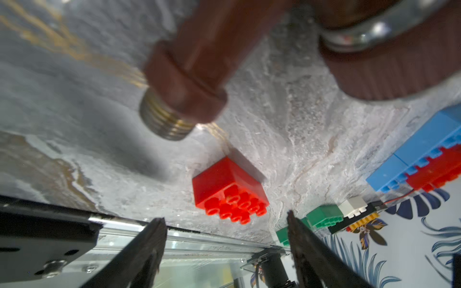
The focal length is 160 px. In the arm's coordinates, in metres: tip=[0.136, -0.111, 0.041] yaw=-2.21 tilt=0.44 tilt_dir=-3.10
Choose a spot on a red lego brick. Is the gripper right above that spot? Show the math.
Red lego brick: at (229, 193)
Where the gripper would land: (219, 199)
Error right in the image ~ 0.006 m
Error up in the image ~ 0.003 m
Image right, in the arm's axes = (cos(yaw), sin(yaw)) = (cos(-2.21), sin(-2.21)) = (-0.597, -0.803)
Image up, in the arm's axes = (-sin(yaw), cos(yaw)) = (0.803, -0.597)
Move = error right * image right + error up * image up = 0.006 * (-0.597, -0.803) + 0.003 * (0.803, -0.597) = (-0.001, -0.007) m
Target = tip + move = (0.136, -0.111) + (-0.001, -0.007) = (0.135, -0.118) m
Distance to move = sqrt((-0.001)**2 + (-0.007)**2) = 0.007 m
Lined up (within 0.02 m)? 0.007 < 0.02, so yes
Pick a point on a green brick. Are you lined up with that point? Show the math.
Green brick: at (325, 215)
Where the gripper would land: (219, 199)
Error right in the image ~ 0.176 m
Error up in the image ~ -0.178 m
Image right, in the arm's axes = (cos(yaw), sin(yaw)) = (cos(-2.21), sin(-2.21)) = (-0.597, -0.803)
Image up, in the arm's axes = (-sin(yaw), cos(yaw)) = (0.803, -0.597)
Move = error right * image right + error up * image up = 0.176 * (-0.597, -0.803) + (-0.178) * (0.803, -0.597) = (-0.248, -0.035) m
Target = tip + move = (0.136, -0.111) + (-0.248, -0.035) = (-0.112, -0.146) m
Distance to move = sqrt((-0.248)**2 + (-0.035)**2) = 0.250 m
Lined up (within 0.02 m)? 0.250 >= 0.02, so no
